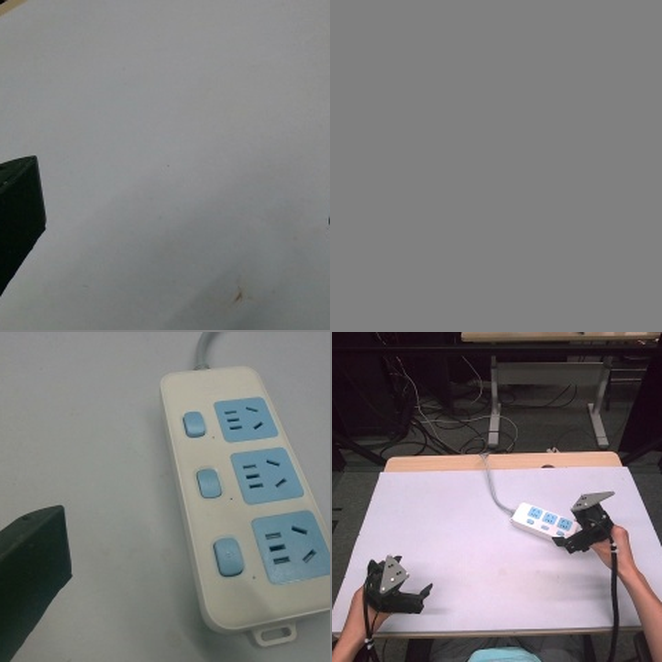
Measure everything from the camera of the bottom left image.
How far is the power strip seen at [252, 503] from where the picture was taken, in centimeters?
15.5

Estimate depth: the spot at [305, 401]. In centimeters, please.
22.9

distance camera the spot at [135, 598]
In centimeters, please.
16.3

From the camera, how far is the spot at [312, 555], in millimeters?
142

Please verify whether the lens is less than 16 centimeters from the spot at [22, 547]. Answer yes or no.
yes

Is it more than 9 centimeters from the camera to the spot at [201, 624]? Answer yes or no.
yes

